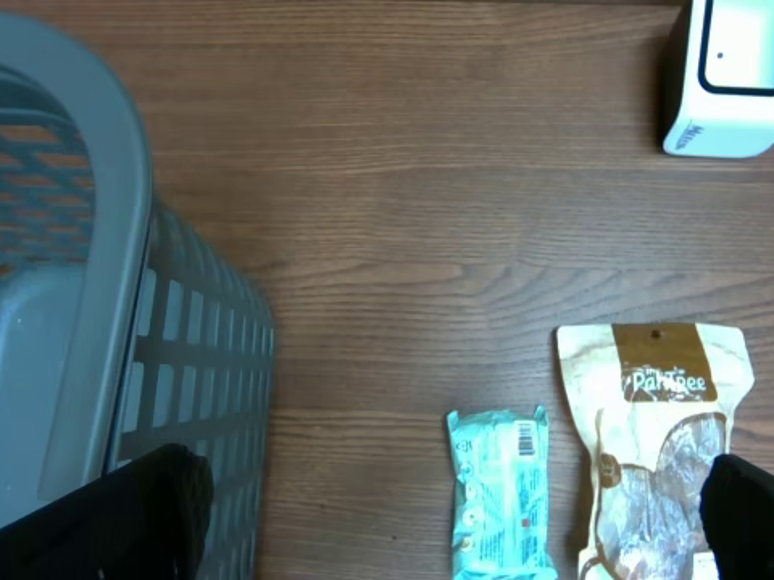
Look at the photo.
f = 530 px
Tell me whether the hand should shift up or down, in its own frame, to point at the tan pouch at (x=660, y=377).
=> In the gripper's frame, pointing straight at the tan pouch at (x=660, y=377) requires the gripper to move down.
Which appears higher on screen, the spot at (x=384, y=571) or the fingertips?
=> The fingertips are higher in the picture.
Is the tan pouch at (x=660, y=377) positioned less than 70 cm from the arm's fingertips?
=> Yes.
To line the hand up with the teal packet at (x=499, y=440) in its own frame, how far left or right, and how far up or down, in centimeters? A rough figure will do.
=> To line the gripper up with the teal packet at (x=499, y=440) in its own frame, it should move 4 cm to the right and 20 cm down.
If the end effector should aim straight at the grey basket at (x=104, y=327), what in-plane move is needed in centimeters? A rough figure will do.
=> For the TCP to aim directly at the grey basket at (x=104, y=327), the required in-plane correction is 9 cm to the left and 1 cm up.
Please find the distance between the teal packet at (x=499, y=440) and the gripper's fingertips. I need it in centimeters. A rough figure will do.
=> The teal packet at (x=499, y=440) lies roughly 31 cm from the fingertips.
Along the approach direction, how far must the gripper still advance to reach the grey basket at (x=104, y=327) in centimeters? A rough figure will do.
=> Only counting the approach direction, the grey basket at (x=104, y=327) is forward of the fingertip plane by 4 cm.
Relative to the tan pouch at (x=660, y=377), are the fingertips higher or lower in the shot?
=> In the shot, the fingertips appear lower than the tan pouch at (x=660, y=377).
